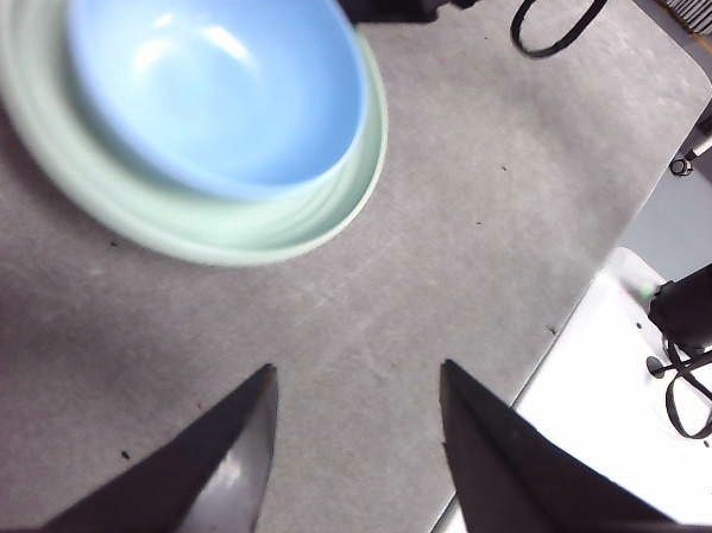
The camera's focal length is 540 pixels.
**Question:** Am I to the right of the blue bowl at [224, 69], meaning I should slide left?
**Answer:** Yes

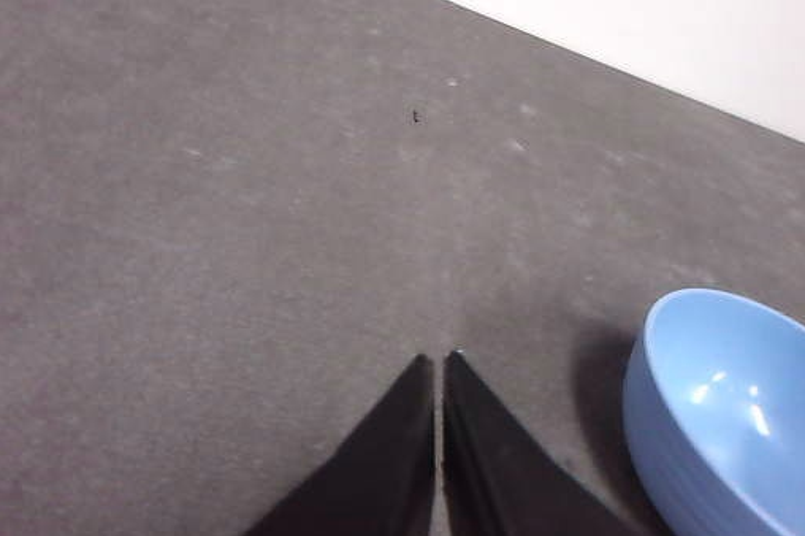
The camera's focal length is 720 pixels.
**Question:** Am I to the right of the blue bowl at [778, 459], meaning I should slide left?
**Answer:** No

